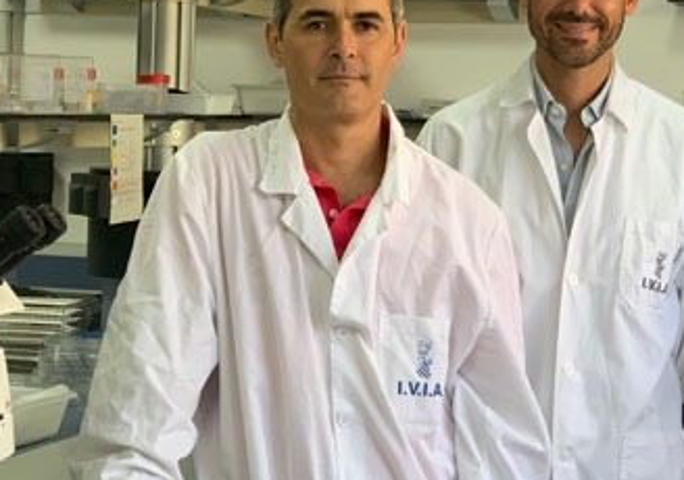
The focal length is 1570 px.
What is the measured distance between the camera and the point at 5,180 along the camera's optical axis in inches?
146

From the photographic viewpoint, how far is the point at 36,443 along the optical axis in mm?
2458

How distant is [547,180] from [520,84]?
0.17 meters

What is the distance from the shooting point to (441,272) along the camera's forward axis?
6.26 feet

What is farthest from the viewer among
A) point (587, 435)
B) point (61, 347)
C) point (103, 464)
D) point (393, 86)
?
point (393, 86)

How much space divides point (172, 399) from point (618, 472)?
693 millimetres

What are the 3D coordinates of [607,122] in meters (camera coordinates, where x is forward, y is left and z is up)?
(2.29, -0.39, 0.17)

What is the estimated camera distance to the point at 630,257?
220cm

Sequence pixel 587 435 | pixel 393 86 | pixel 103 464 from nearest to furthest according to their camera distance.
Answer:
pixel 103 464 < pixel 587 435 < pixel 393 86

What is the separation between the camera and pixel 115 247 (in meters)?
3.07

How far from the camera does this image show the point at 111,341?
185 centimetres

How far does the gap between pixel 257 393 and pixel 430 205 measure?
0.32m

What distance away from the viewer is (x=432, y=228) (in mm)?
1929

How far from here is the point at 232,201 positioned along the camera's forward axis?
190 cm

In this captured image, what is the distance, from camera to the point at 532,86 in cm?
232

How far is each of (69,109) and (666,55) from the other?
1633mm

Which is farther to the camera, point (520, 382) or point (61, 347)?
point (61, 347)

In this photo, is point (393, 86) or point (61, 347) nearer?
point (61, 347)

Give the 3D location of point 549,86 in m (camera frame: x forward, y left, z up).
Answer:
(2.33, -0.31, 0.23)

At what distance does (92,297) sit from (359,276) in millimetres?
1111

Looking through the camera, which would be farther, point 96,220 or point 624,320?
point 96,220

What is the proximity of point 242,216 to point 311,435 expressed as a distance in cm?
28

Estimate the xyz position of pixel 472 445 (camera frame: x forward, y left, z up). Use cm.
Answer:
(190, -16, -25)
